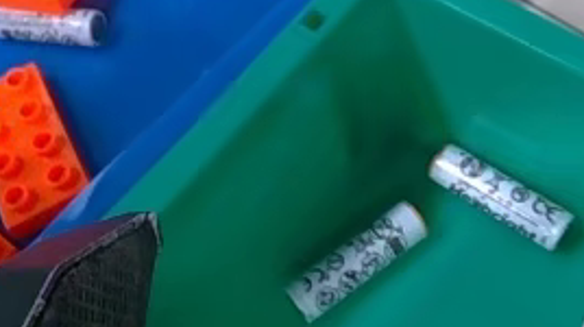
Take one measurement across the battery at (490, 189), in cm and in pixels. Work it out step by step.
Real size ≈ 4.4 cm
Edges: (436, 157), (563, 233)
Size in pixels = √((563 - 436)² + (233 - 157)²) = 148 px
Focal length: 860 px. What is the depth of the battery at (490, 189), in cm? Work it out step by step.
Depth = focal length × real size / size in pixels = 860 × 4.4 / 148 = 25.6 cm
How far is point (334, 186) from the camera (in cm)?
26.4
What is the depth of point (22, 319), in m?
0.07
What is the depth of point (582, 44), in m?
0.22
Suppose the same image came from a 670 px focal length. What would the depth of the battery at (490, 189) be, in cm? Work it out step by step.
Depth = focal length × real size / size in pixels = 670 × 4.4 / 148 = 19.9 cm
